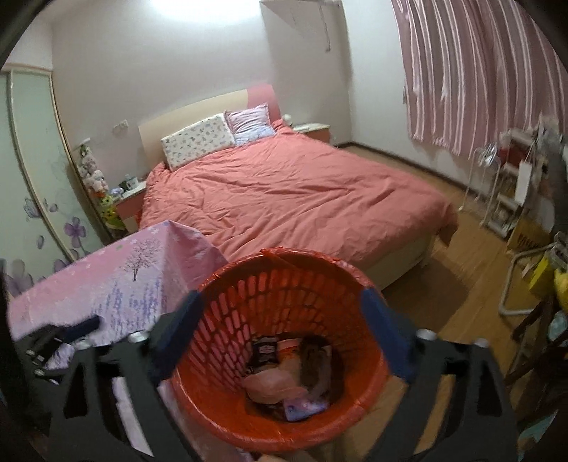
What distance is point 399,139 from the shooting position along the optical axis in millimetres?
2210

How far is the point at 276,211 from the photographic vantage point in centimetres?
92.2

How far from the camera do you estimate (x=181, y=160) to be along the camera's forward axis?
179.8 centimetres

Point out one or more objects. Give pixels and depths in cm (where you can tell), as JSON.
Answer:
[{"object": "coral cover", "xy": [291, 195], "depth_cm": 101.2}, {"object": "basket", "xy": [266, 291]}]

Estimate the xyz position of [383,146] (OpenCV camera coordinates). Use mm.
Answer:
(1288, -1105, 2492)

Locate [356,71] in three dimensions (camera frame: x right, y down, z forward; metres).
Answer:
(0.944, -2.083, 2.193)

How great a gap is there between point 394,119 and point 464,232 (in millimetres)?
1610

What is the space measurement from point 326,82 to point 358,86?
1.395ft

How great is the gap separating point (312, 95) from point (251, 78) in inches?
32.08

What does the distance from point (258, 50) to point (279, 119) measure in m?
0.894

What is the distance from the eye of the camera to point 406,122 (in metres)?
1.990

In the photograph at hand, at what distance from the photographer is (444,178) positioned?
185.5 centimetres

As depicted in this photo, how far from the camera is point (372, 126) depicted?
97.99 inches

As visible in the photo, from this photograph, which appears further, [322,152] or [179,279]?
[322,152]

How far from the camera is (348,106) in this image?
265.5 centimetres

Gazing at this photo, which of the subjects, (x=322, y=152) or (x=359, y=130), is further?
(x=359, y=130)

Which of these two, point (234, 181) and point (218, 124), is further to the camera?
point (218, 124)

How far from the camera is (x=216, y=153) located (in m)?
1.888
